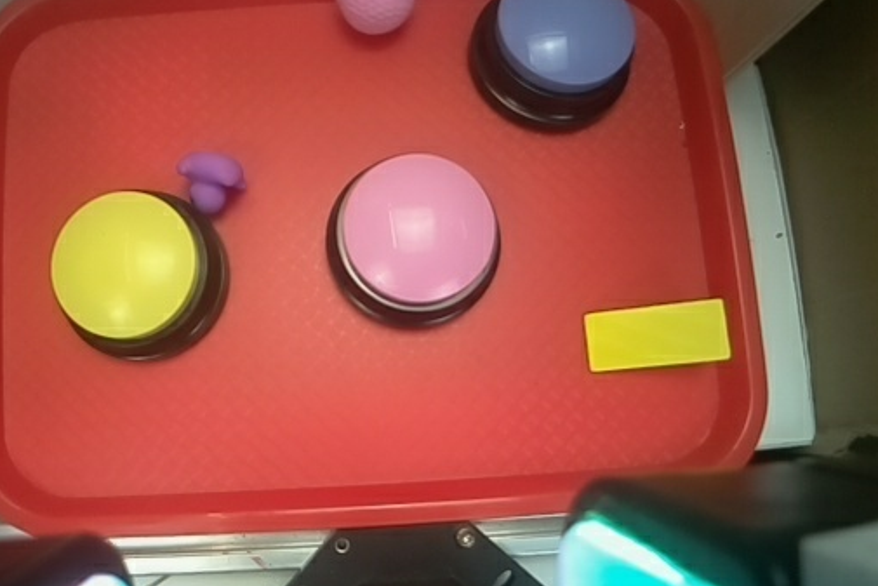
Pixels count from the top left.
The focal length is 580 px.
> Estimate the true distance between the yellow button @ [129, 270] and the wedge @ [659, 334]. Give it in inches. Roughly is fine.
~10 inches
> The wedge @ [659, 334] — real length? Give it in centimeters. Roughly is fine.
It comes to about 7 centimeters.
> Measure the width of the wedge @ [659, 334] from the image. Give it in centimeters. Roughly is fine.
3 centimeters
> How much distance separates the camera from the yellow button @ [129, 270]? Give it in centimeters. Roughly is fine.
It's roughly 26 centimeters from the lens.
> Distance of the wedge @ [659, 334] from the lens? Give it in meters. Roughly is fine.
Its depth is about 0.28 meters.
